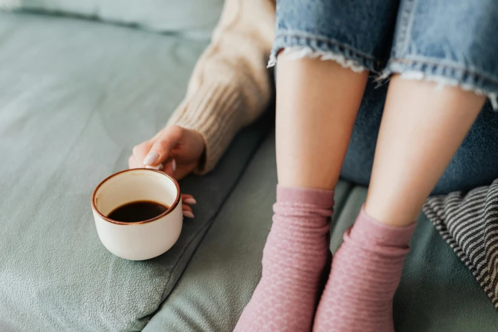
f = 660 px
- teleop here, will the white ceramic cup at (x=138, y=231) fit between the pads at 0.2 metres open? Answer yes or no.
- Yes.
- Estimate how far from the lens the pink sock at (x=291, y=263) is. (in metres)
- Around 0.688 metres.
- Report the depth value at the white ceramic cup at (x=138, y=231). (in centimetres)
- Around 68.7 centimetres.
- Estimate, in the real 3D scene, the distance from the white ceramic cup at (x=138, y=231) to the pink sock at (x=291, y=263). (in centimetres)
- Around 16.3 centimetres.
